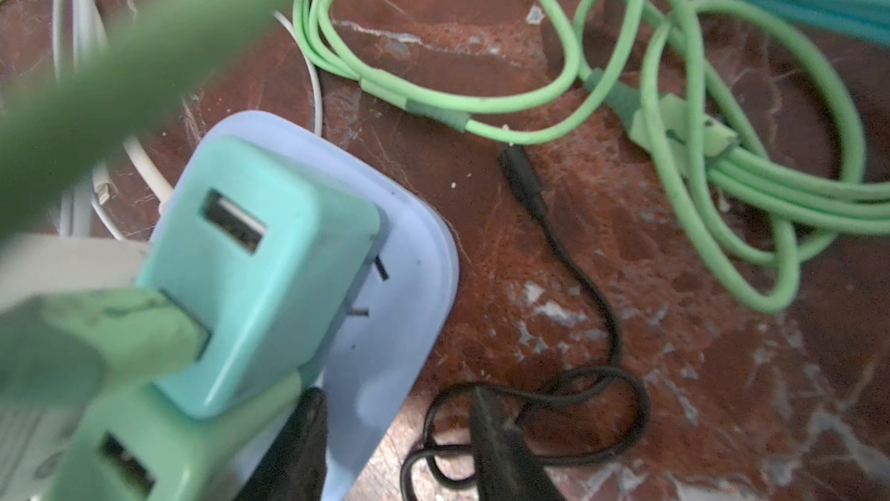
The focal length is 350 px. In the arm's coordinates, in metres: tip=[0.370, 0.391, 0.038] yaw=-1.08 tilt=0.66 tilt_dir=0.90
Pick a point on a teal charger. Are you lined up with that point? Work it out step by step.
Teal charger: at (265, 238)
Spot straight below the gripper: (391, 404)
Gap right in the picture ≈ -0.006 m
Gap up in the picture ≈ 0.040 m
Picture right, in the arm's axes = (cos(yaw), sin(yaw)) = (cos(-1.08), sin(-1.08)) = (0.471, -0.882)
Picture up, in the arm's axes = (-sin(yaw), cos(yaw)) = (0.882, 0.471)
Move = gap right * picture right + gap up * picture up = -0.006 * (0.471, -0.882) + 0.040 * (0.882, 0.471) = (0.032, 0.024) m
Goal = tip + move = (0.370, 0.391) + (0.032, 0.024) = (0.402, 0.415) m
Distance to move = sqrt(0.032^2 + 0.024^2) = 0.040 m
Lined up (within 0.02 m)? 0.040 >= 0.02, so no
